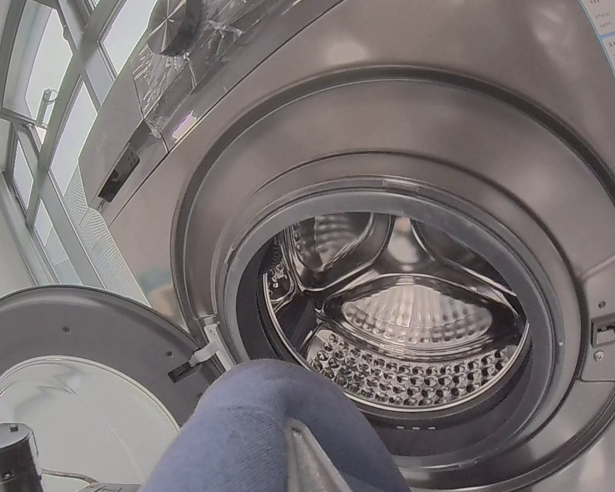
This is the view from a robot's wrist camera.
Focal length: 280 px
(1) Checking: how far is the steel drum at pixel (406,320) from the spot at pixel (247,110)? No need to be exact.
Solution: 0.48 m
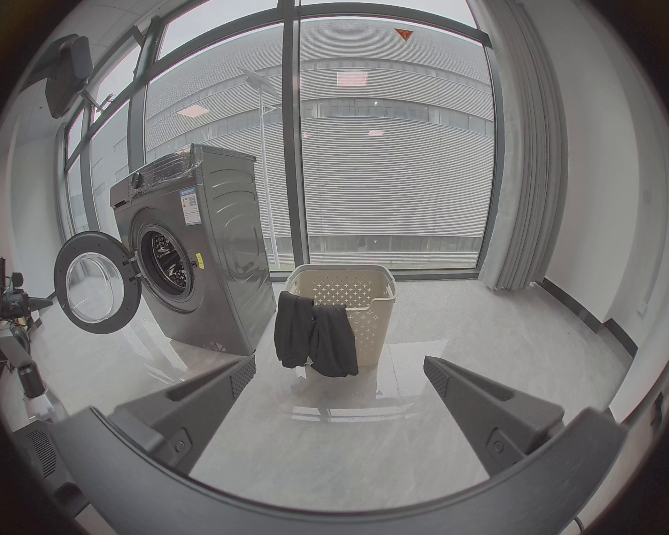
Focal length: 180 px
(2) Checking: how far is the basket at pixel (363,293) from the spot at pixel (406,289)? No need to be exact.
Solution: 0.55 m
